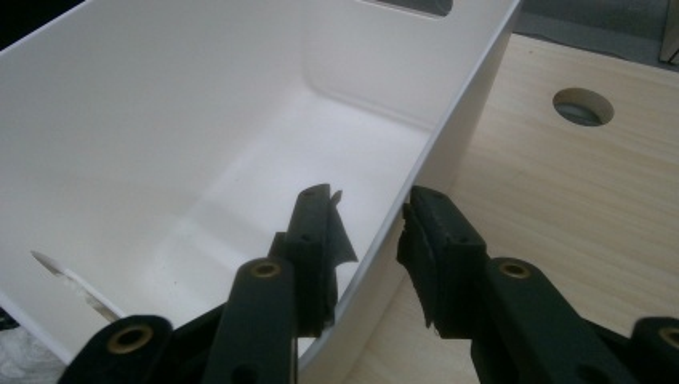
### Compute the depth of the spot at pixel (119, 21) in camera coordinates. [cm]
20.1 centimetres

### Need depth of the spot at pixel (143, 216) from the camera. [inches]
9.6 inches

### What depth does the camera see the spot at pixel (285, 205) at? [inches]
10.4 inches

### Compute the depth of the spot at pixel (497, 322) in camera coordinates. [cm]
6.2 centimetres

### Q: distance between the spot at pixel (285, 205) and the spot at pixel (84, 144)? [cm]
13.2 centimetres

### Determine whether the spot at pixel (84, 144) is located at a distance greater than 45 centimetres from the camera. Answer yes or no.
No

